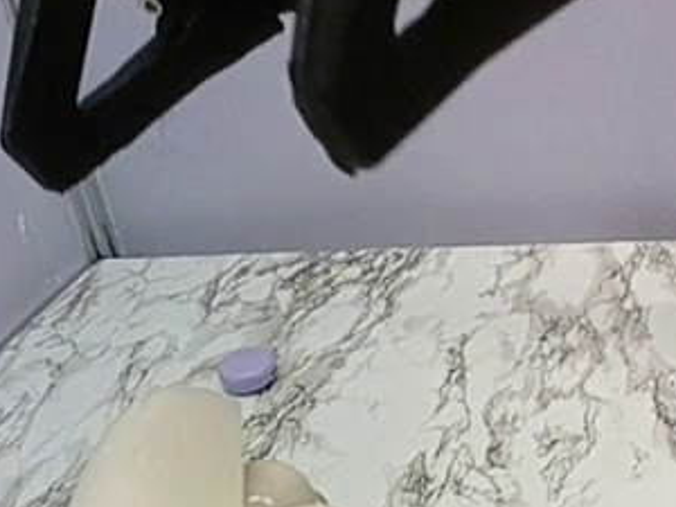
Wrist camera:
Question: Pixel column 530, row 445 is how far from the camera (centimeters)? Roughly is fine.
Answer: Approximately 49 centimeters

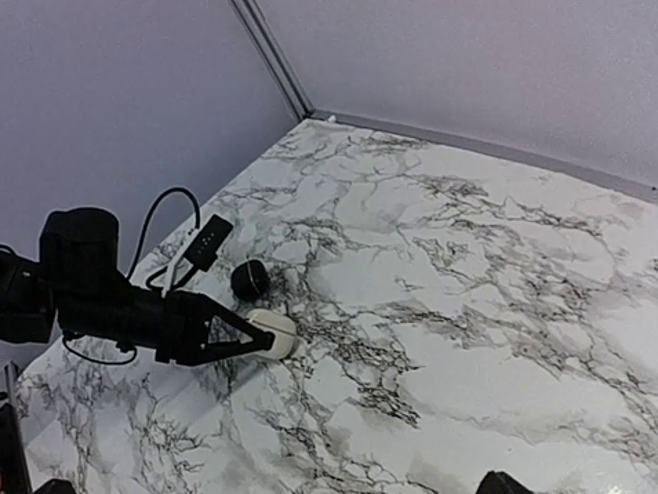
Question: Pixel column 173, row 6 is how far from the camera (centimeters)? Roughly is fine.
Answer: Approximately 70 centimeters

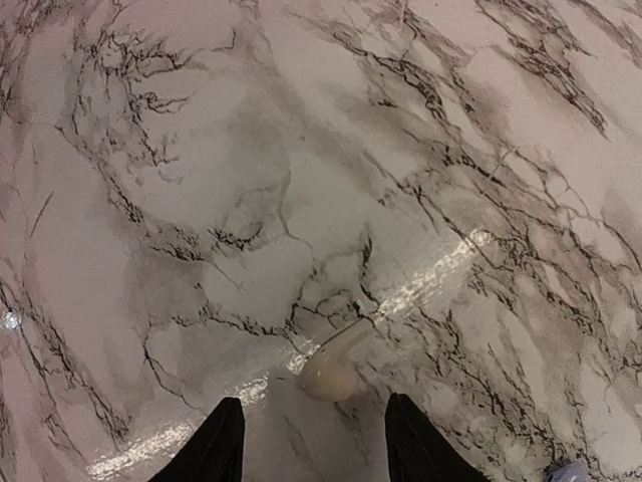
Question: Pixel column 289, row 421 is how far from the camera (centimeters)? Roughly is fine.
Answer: Approximately 11 centimeters

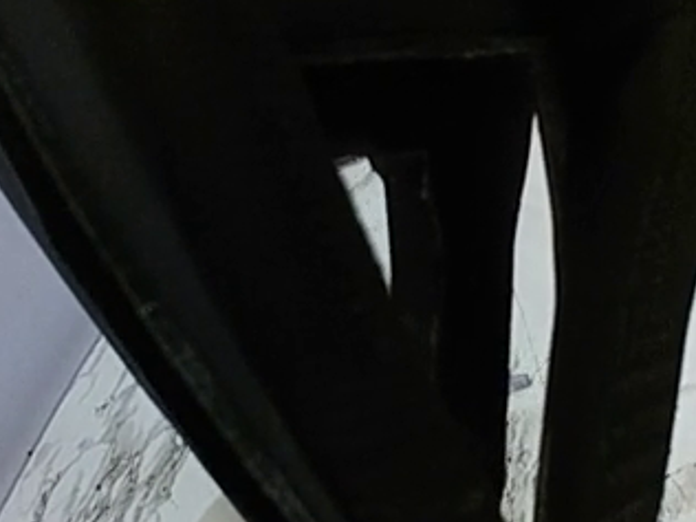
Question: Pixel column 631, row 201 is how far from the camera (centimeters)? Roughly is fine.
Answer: Approximately 5 centimeters

